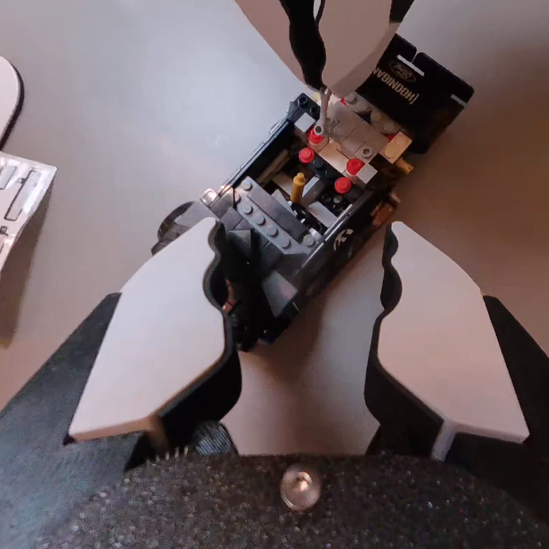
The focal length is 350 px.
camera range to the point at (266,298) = 15.4 cm
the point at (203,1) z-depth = 20.0 cm
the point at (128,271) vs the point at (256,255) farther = the point at (128,271)
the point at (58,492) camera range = 5.8 cm
